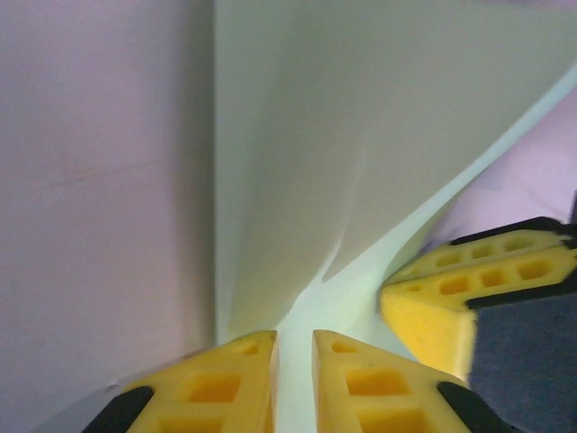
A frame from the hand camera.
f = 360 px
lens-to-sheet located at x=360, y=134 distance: 107 mm
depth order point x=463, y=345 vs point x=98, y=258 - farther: Point x=463, y=345
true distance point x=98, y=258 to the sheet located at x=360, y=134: 77 mm
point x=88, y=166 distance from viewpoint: 61 mm
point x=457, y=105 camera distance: 147 mm
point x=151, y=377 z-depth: 68 mm
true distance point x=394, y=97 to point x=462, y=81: 51 mm
